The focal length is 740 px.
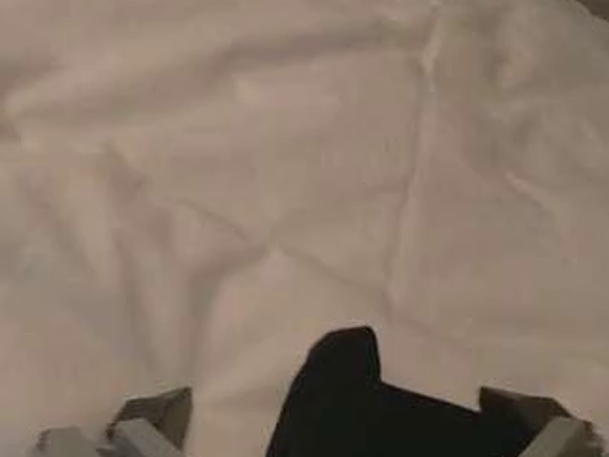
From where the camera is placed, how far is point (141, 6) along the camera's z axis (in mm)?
388

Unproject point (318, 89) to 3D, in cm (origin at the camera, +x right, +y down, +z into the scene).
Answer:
(0.8, -7.6, 40.9)

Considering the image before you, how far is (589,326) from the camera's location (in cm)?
36.3

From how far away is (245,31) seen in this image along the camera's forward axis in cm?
42.1

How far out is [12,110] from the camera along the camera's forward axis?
0.28m

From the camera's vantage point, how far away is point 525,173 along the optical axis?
18.92 inches

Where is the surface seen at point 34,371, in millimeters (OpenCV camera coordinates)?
(-69, 37, 188)

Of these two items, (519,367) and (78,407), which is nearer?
(78,407)

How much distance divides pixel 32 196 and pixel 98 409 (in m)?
0.08

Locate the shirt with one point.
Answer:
(348, 439)

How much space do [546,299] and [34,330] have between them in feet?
0.82

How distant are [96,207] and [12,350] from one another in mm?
67

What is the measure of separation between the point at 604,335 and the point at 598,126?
35.5 cm

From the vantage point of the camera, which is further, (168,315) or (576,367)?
(576,367)

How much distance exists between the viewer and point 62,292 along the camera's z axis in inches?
8.29

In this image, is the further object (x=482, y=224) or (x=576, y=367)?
(x=482, y=224)

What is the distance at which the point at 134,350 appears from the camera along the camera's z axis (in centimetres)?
20.7

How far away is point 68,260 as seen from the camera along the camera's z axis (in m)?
0.22
